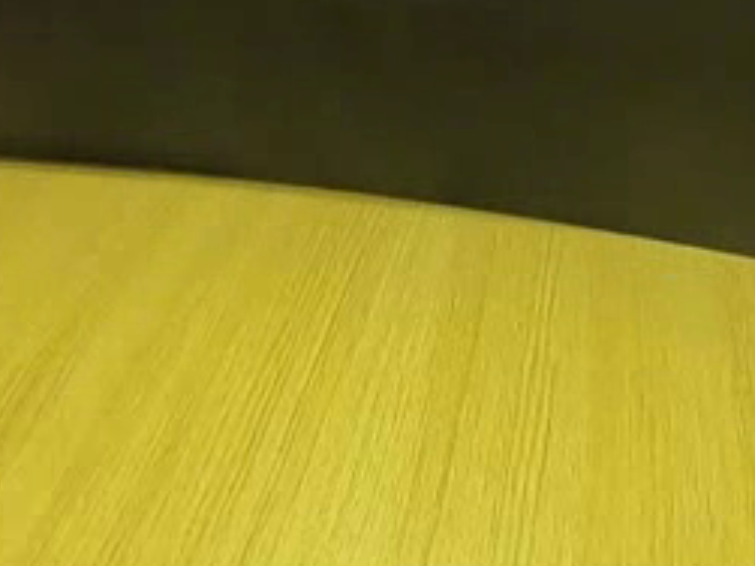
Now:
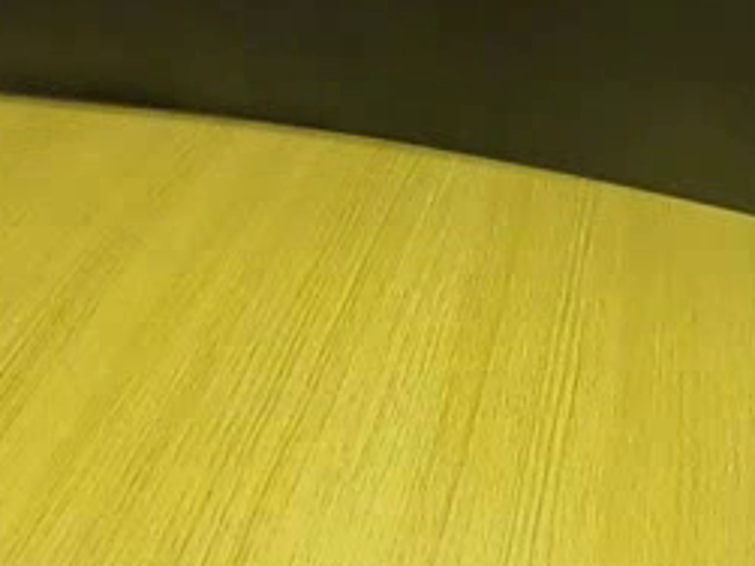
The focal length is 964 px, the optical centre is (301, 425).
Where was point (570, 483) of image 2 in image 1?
[545, 534]
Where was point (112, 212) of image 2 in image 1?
[80, 274]
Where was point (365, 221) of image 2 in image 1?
[331, 275]
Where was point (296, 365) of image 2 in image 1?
[269, 426]
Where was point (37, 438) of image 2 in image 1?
[17, 509]
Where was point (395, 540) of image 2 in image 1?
out of view
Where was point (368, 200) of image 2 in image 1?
[333, 252]
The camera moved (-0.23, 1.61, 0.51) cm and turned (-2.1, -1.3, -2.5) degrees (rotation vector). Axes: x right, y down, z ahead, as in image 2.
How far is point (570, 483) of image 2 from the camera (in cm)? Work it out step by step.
Match in image 1: (545, 534)
Lens distortion: too large to triangulate
Depth by eye ~ 41.3 cm
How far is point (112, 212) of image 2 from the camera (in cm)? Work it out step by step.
Match in image 1: (80, 274)
Lens distortion: too large to triangulate
Depth by eye ~ 56.0 cm
